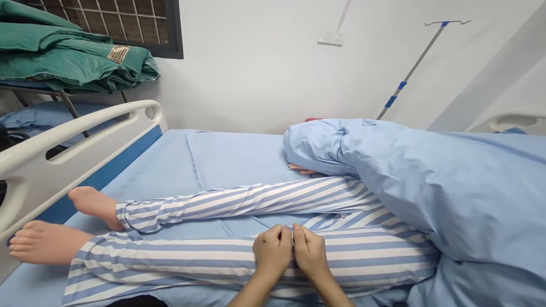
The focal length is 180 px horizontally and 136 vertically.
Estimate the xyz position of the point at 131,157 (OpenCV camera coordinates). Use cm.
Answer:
(-58.9, 2.0, 68.3)

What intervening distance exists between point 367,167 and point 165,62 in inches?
56.28

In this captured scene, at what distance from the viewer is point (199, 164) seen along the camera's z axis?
28.46 inches

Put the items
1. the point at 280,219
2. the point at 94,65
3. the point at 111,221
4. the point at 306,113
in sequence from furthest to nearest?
the point at 306,113 > the point at 94,65 > the point at 280,219 > the point at 111,221

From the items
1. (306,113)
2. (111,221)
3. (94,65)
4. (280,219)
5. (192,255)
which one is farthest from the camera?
(306,113)

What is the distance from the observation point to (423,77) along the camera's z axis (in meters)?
1.209

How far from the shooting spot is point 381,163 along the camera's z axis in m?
0.492

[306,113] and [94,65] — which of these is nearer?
[94,65]

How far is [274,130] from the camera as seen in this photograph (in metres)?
1.383

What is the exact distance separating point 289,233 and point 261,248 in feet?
0.212

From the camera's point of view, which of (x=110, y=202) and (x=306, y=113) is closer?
(x=110, y=202)

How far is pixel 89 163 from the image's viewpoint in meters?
0.547

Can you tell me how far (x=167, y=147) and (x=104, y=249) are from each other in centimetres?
56.8

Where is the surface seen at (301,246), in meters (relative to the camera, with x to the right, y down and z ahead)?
(0.049, 0.225, 0.358)

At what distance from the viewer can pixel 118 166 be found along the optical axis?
0.610 metres

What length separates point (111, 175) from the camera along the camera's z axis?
577mm

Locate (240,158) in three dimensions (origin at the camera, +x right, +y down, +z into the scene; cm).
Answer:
(-14.9, 2.6, 80.1)

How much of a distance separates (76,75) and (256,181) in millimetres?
945

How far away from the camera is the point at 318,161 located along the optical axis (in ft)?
2.291

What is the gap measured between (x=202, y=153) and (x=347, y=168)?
60.0 centimetres

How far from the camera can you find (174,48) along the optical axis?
101.3 cm

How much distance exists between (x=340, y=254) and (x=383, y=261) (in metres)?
0.084
